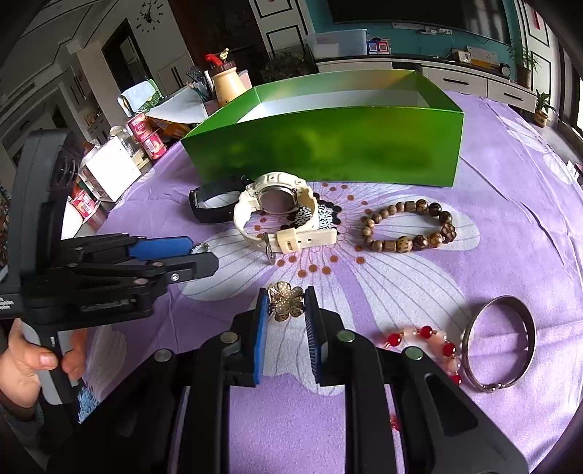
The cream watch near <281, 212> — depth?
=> 194 mm
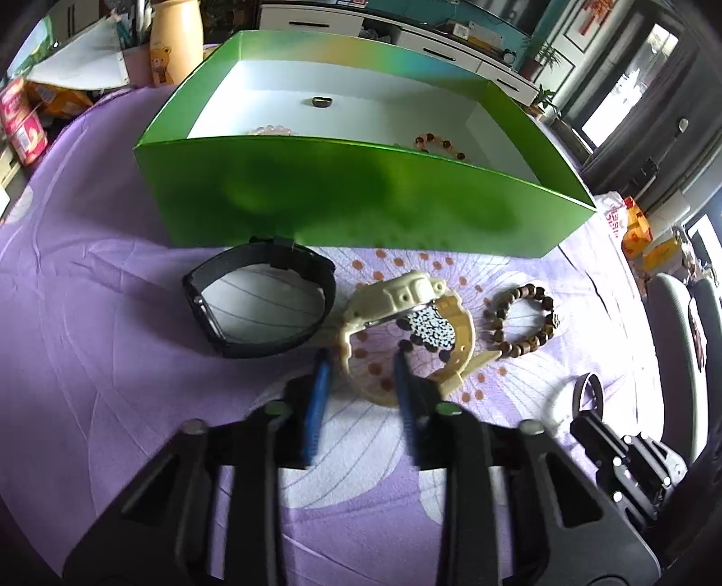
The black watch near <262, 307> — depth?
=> 132 mm
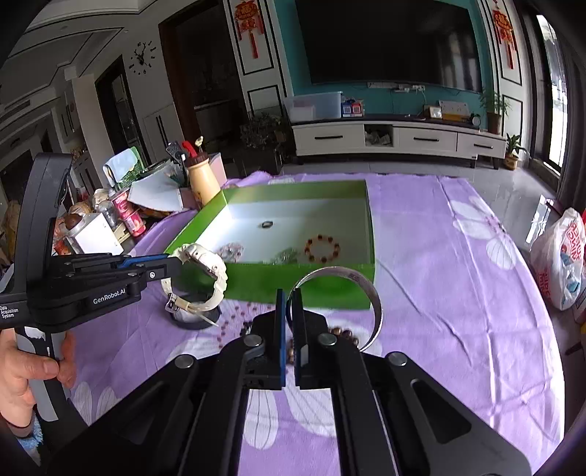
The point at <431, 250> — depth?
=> 295 mm
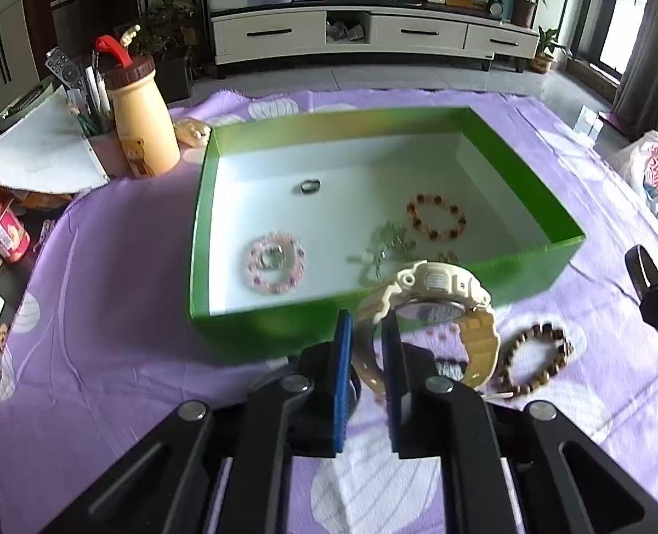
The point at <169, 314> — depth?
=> 252 mm
